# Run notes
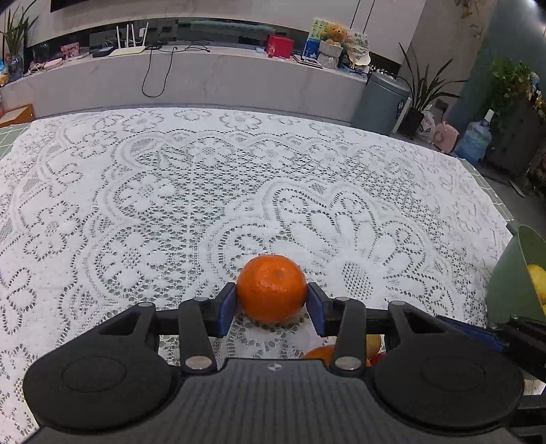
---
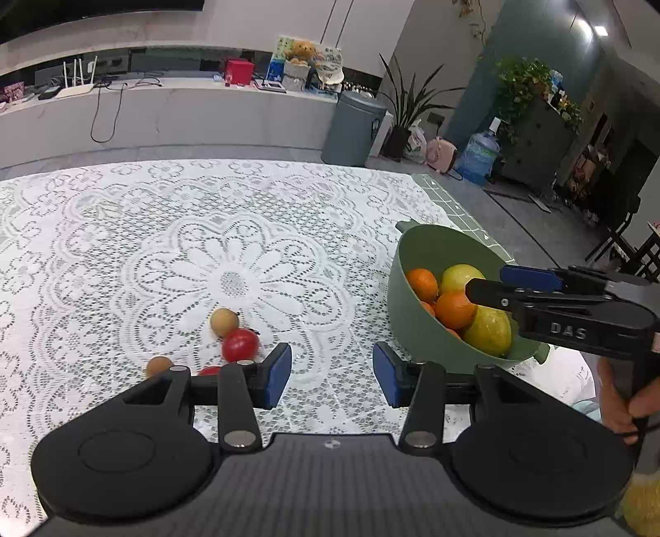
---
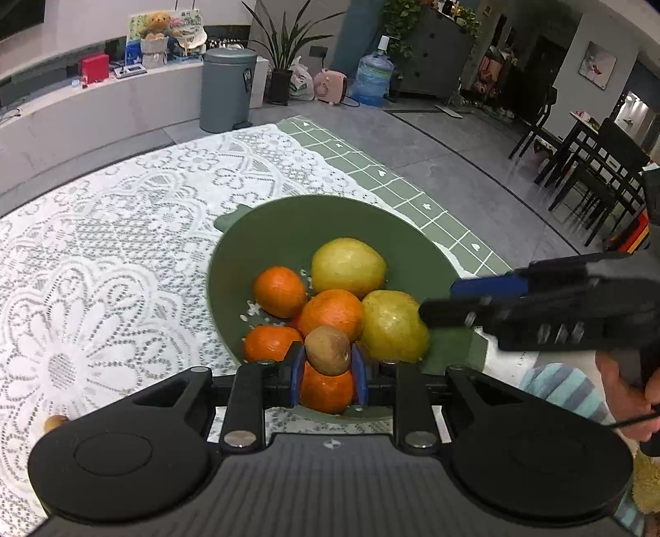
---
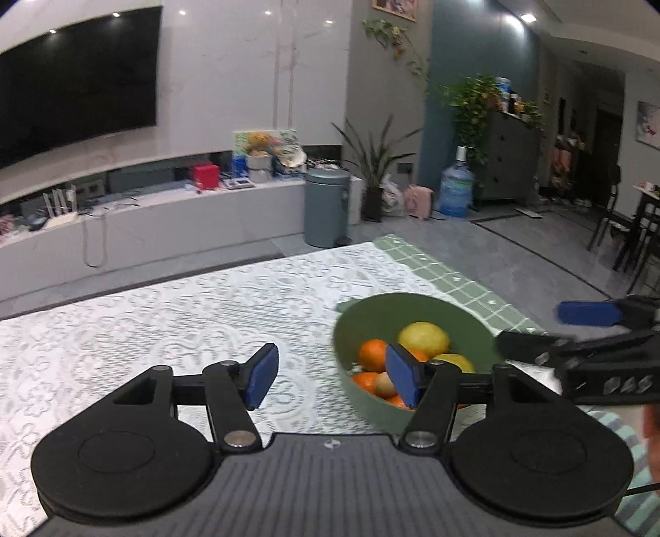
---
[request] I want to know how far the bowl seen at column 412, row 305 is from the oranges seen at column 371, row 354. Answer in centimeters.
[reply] About 9.0 cm
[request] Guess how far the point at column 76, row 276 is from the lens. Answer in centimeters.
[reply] About 120.6 cm
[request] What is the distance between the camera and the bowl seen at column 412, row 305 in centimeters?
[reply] About 40.2 cm
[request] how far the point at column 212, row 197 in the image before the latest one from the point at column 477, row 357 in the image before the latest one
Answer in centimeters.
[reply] About 33.9 cm
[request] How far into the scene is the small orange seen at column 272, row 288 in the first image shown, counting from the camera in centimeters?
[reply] About 13.3 cm
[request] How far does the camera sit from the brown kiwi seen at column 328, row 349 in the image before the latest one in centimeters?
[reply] About 14.8 cm
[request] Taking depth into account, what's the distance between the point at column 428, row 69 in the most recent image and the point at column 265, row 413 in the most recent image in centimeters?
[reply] About 259.3 cm
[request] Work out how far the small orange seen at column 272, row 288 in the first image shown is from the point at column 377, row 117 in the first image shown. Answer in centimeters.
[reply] About 144.4 cm
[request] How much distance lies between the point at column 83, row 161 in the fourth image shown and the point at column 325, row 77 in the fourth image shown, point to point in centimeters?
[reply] About 156.1 cm
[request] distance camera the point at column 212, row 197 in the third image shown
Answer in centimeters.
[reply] About 35.9 cm
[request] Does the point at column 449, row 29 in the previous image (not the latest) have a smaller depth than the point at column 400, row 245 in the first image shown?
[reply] No
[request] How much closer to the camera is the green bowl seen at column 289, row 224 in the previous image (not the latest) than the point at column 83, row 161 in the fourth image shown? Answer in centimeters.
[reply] 91.6 cm
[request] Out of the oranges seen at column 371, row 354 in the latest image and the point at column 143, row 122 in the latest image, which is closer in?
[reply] The oranges seen at column 371, row 354 in the latest image
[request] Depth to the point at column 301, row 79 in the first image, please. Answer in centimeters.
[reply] About 125.1 cm
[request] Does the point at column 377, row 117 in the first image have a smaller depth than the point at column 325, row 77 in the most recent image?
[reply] Yes
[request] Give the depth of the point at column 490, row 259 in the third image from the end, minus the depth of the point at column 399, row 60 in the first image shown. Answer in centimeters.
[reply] -102.6 cm
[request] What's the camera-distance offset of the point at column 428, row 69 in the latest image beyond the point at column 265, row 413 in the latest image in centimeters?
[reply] About 165.7 cm
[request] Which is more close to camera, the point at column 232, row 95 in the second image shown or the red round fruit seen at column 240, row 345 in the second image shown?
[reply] The red round fruit seen at column 240, row 345 in the second image shown
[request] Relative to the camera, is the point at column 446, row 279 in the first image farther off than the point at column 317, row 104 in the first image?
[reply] No
